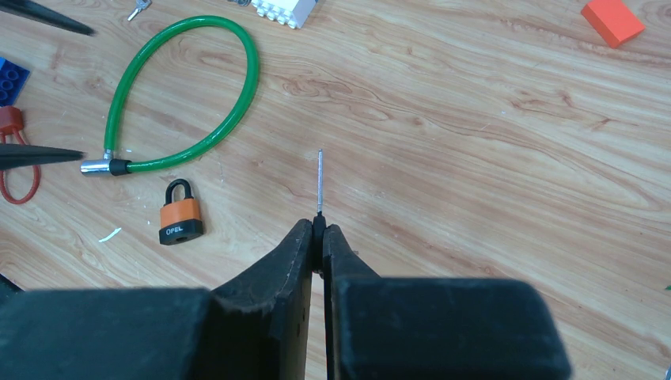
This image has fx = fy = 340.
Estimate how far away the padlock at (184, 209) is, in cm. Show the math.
Actual size: about 4.2 cm
Endpoints: (160, 215), (198, 206)
Size in pixels = sqrt((198 - 160)^2 + (215 - 206)^2) = 39 px
Distance = focal length * actual size / size in pixels = 340 * 4.2 / 39 = 36.6 cm
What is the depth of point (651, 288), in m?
0.280
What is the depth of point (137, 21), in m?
0.470
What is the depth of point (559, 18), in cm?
34.3
